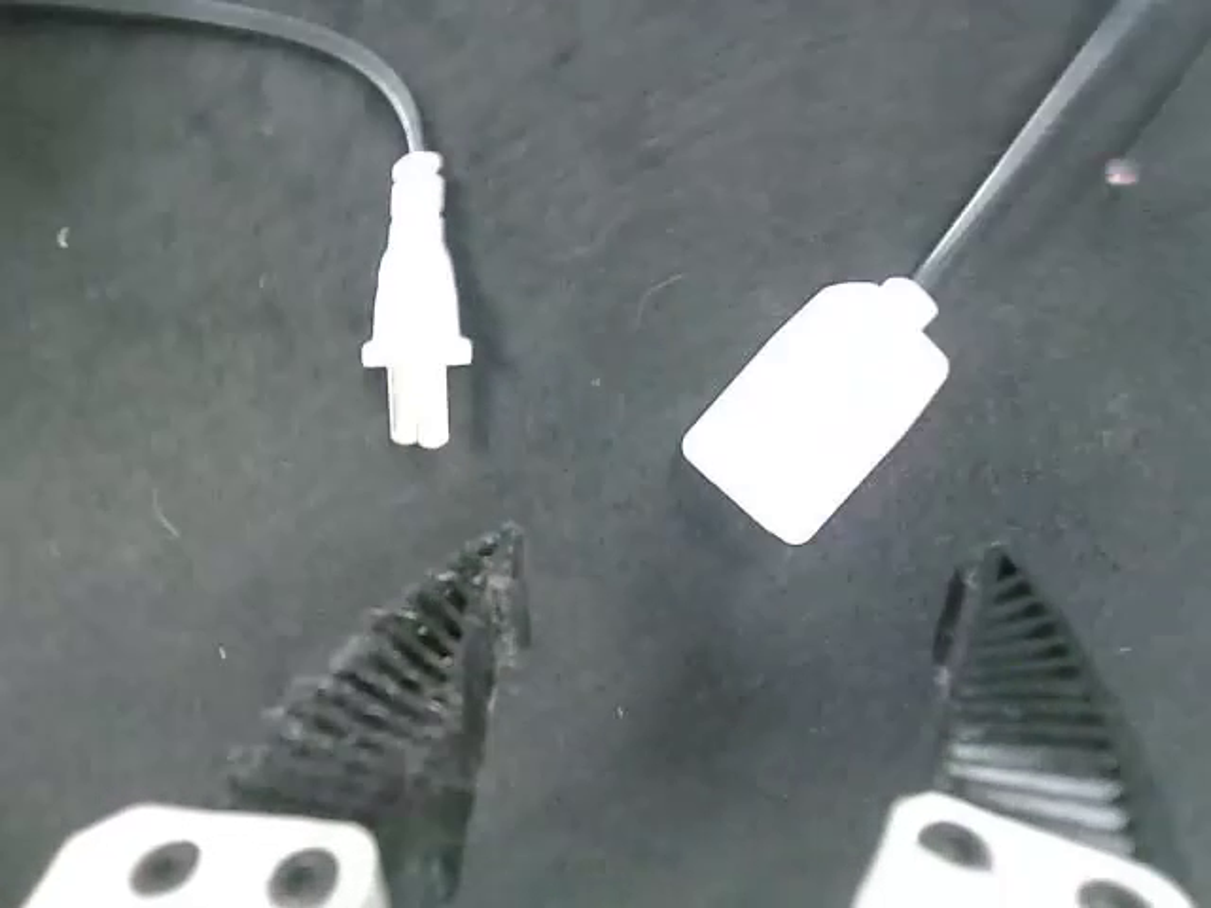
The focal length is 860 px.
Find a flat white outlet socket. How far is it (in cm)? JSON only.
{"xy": [818, 405], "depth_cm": 17.5}
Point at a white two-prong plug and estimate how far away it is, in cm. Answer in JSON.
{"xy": [419, 322], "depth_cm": 17.0}
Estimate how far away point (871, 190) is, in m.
0.184
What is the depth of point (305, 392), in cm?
17.8
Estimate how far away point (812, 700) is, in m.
0.208
